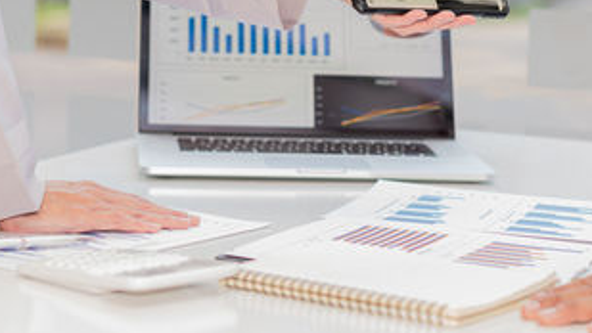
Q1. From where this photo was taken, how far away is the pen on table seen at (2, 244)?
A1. 1.49 metres

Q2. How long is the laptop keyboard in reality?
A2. 0.26 metres

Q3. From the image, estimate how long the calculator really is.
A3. 0.16 metres

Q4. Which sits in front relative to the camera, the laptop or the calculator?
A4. the calculator

